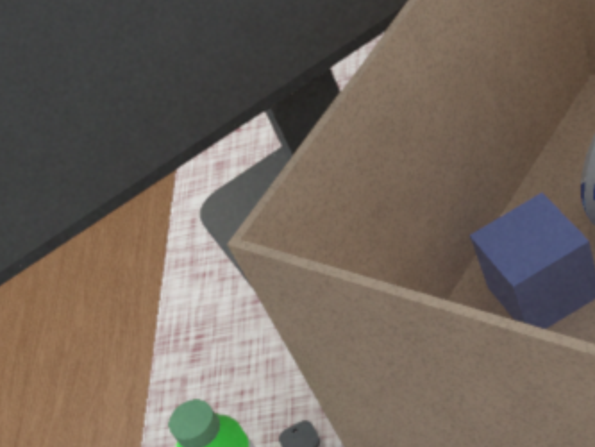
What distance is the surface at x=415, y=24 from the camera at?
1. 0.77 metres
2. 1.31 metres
1
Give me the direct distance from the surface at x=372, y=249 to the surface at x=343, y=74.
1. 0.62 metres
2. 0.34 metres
2
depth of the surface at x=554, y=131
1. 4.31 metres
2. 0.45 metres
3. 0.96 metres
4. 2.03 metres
3
